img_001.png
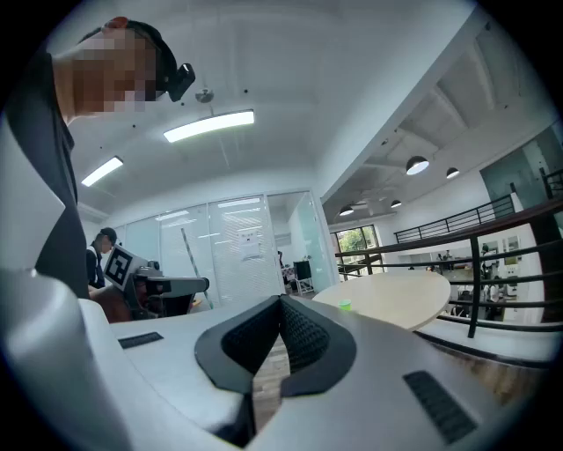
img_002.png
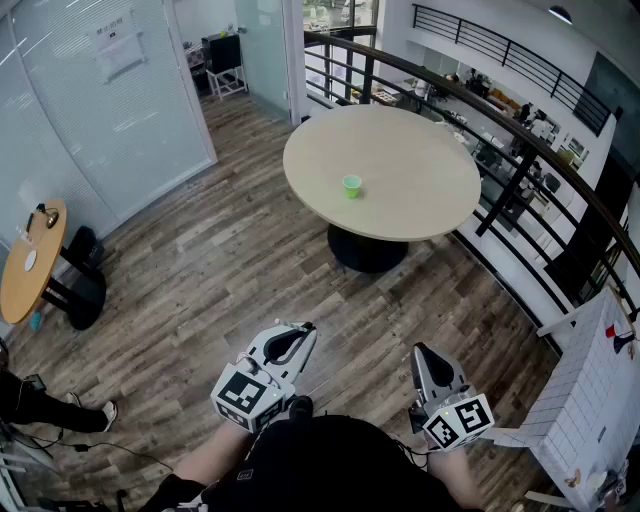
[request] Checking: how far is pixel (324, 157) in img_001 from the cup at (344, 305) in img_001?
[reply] 2.29 m
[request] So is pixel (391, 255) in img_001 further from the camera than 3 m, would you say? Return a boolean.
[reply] true
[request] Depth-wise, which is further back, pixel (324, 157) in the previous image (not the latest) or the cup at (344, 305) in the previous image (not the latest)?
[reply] That's pixel (324, 157) in the previous image (not the latest).
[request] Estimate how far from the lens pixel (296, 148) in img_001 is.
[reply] Maybe 2.71 m.
